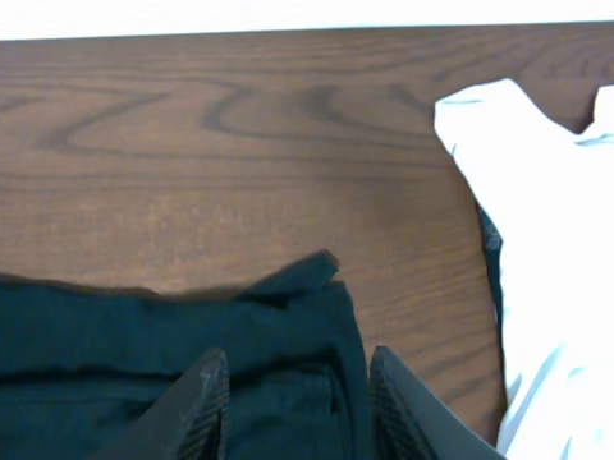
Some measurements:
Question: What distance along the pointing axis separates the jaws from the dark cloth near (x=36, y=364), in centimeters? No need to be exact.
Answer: Something like 16 centimetres.

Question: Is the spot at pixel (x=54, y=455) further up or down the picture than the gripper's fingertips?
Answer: In the picture, the spot at pixel (x=54, y=455) appears further down.

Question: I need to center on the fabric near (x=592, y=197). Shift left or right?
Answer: For the fabric near (x=592, y=197), it's right.

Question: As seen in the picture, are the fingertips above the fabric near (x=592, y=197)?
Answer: No.

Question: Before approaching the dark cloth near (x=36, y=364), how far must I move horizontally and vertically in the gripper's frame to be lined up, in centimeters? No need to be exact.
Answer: You'd move 19 centimetres to the left and 15 centimetres down.

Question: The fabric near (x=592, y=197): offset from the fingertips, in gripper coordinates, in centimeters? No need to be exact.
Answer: Measured from the fingertips in the gripper's own frame, the fabric near (x=592, y=197) lies 22 centimetres to the right, 4 centimetres down and 23 centimetres forward.

